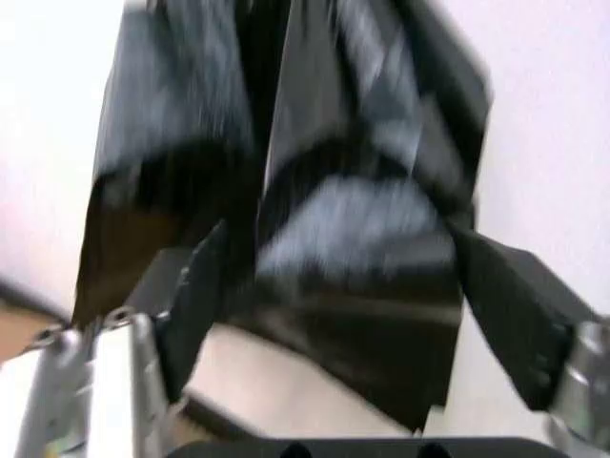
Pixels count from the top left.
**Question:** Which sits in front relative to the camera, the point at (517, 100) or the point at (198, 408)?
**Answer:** point at (517, 100)

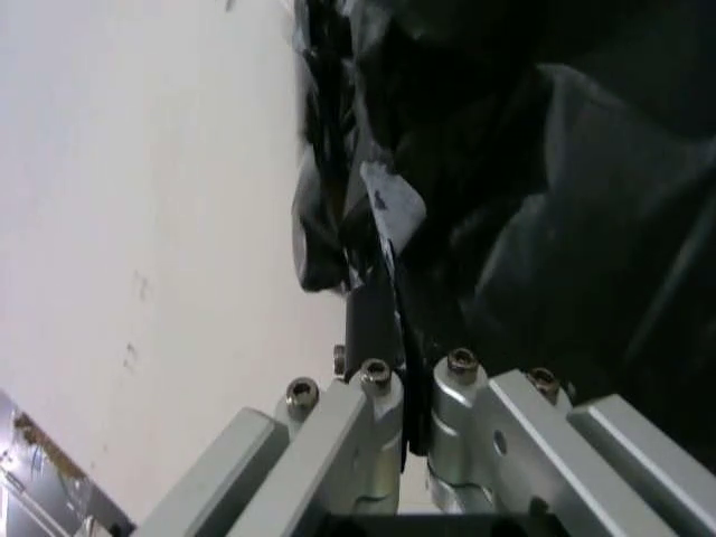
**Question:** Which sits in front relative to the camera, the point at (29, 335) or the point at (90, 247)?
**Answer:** point at (90, 247)

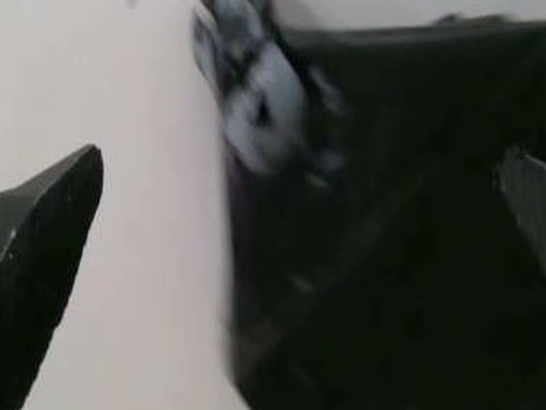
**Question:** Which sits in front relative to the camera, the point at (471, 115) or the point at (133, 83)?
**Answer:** point at (471, 115)

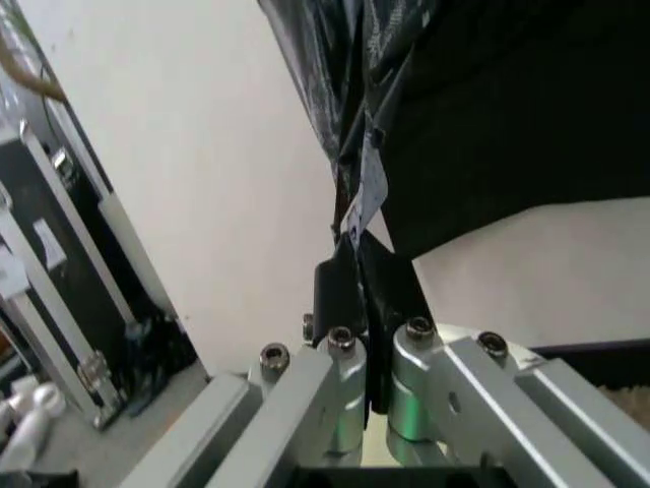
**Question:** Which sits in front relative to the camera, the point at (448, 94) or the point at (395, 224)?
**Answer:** point at (448, 94)

